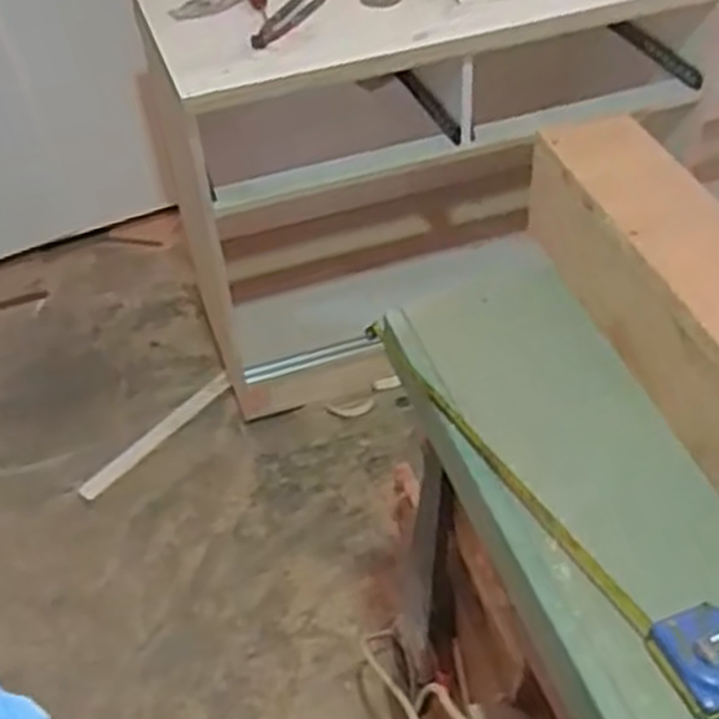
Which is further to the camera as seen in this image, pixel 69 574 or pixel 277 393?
pixel 277 393

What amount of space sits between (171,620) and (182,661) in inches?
4.65

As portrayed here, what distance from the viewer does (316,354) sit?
6.694 feet

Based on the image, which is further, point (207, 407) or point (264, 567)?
point (207, 407)

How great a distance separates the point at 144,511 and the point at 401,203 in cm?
108.5

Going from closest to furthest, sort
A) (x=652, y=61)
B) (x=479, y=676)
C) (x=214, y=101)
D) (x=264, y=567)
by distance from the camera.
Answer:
(x=479, y=676) < (x=214, y=101) < (x=264, y=567) < (x=652, y=61)

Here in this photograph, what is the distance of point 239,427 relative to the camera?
209.4 cm

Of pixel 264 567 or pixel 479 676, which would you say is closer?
pixel 479 676

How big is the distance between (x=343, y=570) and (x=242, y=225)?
41.22 inches

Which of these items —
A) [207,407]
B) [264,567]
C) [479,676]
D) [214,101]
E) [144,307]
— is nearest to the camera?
[479,676]

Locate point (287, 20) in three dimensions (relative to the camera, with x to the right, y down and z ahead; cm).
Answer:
(-13.9, -65.7, 177.4)

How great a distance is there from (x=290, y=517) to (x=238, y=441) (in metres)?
0.336

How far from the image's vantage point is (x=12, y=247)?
259.4 centimetres

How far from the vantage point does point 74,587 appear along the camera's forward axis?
1.832 m

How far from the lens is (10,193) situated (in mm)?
1739

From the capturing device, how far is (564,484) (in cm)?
80.8

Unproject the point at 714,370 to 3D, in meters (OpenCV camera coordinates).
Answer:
(0.279, 0.009, 0.735)

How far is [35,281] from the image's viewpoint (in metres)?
2.560

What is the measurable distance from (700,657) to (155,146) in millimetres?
1275

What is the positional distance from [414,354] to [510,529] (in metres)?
0.191

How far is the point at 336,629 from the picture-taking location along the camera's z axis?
5.395 ft

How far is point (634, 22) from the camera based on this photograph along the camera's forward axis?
5.841 ft

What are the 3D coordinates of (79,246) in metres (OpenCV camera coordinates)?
(-0.807, -0.326, 2.631)
